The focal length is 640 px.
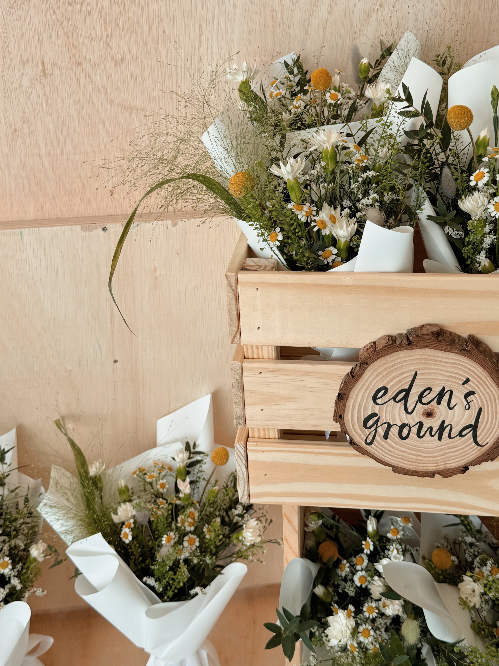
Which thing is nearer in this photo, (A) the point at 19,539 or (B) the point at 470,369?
(B) the point at 470,369

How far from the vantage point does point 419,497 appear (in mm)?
769

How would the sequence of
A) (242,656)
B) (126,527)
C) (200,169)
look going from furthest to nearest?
(242,656) → (126,527) → (200,169)

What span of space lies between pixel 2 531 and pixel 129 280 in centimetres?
47

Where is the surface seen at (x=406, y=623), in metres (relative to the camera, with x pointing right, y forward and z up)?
(0.21, 0.84, -0.40)

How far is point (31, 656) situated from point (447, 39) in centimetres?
119

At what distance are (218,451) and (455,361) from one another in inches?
19.4

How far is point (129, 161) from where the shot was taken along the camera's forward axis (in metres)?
1.01

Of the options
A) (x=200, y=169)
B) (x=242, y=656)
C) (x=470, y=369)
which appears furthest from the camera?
(x=242, y=656)

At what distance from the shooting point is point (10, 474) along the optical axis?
113 centimetres

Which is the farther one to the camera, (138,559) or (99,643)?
(99,643)

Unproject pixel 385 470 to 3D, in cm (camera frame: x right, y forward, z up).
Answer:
(17, 76, -17)

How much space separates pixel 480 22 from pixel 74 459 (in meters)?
0.96

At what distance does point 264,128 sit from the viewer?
0.77 metres

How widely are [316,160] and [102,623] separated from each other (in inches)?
41.0

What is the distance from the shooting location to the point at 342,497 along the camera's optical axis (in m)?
0.78

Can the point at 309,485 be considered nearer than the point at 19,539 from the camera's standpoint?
Yes

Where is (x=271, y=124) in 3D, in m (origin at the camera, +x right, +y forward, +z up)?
(0.03, 0.78, 0.25)

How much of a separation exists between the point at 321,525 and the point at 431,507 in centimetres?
28

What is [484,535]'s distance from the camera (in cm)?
96

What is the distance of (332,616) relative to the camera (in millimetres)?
848

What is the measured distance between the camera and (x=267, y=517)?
3.81ft

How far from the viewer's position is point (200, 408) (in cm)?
113
